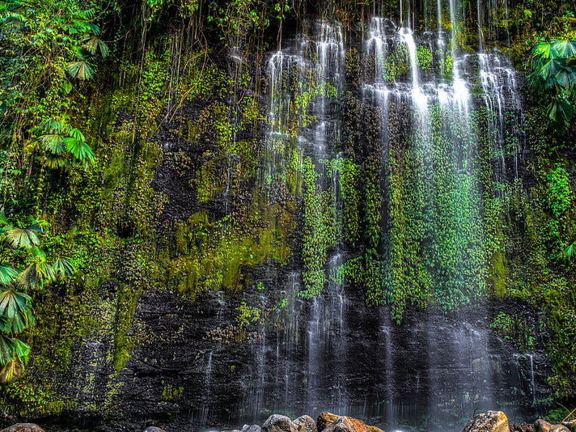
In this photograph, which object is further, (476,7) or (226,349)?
(476,7)

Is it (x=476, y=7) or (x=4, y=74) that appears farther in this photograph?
(x=476, y=7)

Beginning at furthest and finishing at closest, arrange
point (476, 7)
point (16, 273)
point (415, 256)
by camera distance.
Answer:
point (476, 7), point (415, 256), point (16, 273)

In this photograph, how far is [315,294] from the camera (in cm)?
637

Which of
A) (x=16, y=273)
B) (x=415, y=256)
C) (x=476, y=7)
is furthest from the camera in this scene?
(x=476, y=7)

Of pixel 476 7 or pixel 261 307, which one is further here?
pixel 476 7

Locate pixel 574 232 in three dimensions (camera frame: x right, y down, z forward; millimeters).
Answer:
(4968, 284, 6264)

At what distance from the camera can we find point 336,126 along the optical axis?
23.6 ft

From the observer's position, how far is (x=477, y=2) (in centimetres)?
796

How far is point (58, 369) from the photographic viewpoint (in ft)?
19.6

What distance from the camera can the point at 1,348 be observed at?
523 cm

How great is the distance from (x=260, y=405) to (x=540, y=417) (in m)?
4.31

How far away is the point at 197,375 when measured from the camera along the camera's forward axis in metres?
6.00

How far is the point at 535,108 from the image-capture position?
273 inches

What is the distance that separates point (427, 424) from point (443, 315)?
1634 mm

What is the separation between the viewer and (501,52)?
24.7 feet

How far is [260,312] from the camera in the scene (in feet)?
20.6

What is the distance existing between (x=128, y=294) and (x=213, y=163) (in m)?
2.46

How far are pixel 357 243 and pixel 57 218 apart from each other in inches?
183

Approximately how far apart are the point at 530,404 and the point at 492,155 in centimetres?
419

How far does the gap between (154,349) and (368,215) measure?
3864mm

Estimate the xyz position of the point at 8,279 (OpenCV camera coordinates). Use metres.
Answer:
(-3.25, 0.76, 5.26)

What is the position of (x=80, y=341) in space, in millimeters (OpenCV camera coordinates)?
(-2867, 1787, 6102)
